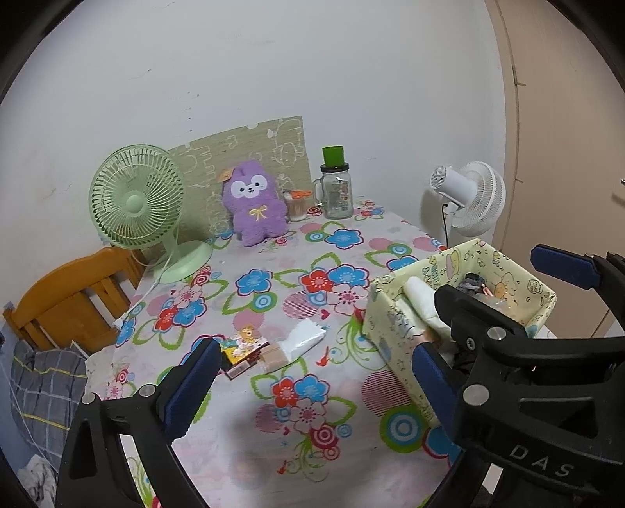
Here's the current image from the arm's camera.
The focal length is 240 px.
In this shot, the vertical image direction of the small cartoon-print carton at pixel x=244, y=345 with respect to the purple plush toy is down.
For the pale yellow fabric box at pixel x=390, y=312 to get to the purple plush toy, it must be dragged across the image to the left.
The way the small cartoon-print carton at pixel x=244, y=345 must go, vertically in the frame, to land at the green fan is up.
the depth move for the purple plush toy to reach the white packet, relative to the camera, is closer
Taking the green fan as reference, the purple plush toy appears on the right side in the photo.
